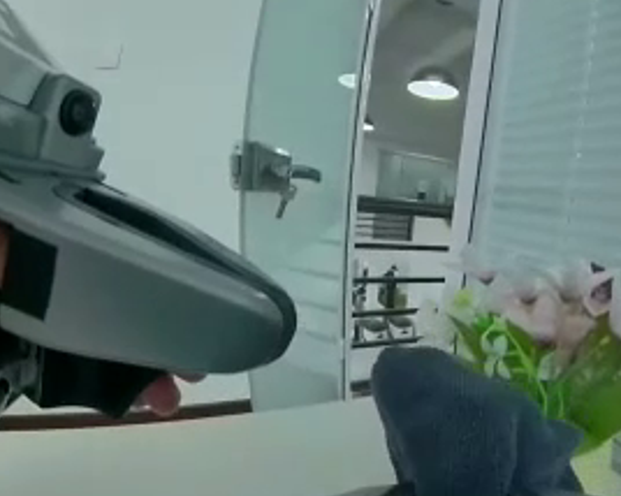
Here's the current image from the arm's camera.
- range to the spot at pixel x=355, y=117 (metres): 1.35
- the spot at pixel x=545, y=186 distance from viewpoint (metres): 0.35
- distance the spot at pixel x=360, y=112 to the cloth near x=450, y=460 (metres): 1.40
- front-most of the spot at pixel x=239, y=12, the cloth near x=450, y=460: cloth near x=450, y=460
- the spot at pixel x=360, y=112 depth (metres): 1.35
